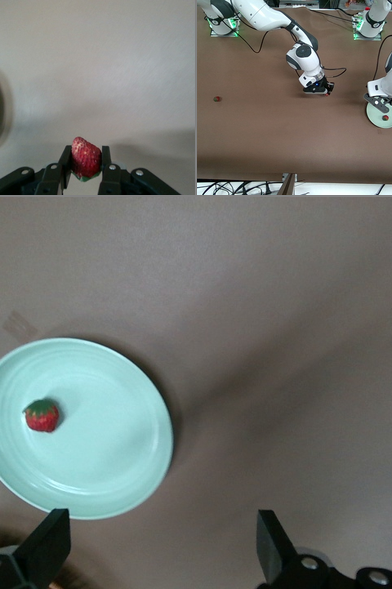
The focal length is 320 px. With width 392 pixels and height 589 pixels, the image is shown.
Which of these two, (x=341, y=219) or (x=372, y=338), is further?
(x=372, y=338)

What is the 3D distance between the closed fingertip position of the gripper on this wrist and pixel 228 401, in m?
0.180

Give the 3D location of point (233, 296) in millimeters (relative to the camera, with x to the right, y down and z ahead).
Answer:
(34, -89, 297)

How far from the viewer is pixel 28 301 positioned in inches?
11.72

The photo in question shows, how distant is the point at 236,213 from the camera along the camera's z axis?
0.907 ft

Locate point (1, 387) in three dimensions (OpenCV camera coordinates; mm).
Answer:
(-195, -5, 308)

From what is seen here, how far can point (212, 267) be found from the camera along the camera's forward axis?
0.949ft

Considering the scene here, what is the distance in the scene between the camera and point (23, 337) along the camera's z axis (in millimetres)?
308

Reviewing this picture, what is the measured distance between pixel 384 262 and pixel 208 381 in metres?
0.191

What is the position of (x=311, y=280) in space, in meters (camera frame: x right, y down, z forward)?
(0.105, -0.103, 0.292)

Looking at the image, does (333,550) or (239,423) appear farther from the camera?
(333,550)

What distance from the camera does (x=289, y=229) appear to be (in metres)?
0.280

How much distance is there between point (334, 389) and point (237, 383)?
0.097 meters

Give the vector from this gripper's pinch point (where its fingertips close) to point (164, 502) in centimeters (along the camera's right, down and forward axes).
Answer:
(-2.0, 6.3, 20.1)

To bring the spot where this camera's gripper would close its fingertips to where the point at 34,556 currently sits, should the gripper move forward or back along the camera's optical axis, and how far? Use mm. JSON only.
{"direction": "back", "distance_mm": 51}

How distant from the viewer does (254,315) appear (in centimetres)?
30.1

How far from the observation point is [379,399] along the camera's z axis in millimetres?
326

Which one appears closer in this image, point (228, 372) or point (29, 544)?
point (29, 544)

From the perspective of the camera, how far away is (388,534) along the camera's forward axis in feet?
1.233

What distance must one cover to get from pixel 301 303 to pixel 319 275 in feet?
0.095

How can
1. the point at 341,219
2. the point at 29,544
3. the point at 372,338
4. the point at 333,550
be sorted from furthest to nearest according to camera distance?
1. the point at 333,550
2. the point at 372,338
3. the point at 341,219
4. the point at 29,544

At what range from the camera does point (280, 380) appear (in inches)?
12.60

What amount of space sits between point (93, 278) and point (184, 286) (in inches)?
3.37

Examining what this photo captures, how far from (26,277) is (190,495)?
11.10 inches

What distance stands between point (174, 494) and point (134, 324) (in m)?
0.195

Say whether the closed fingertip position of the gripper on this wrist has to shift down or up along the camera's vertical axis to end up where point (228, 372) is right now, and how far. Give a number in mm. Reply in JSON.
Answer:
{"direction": "up", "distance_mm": 85}

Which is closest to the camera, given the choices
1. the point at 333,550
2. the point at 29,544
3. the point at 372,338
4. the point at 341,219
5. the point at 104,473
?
the point at 29,544
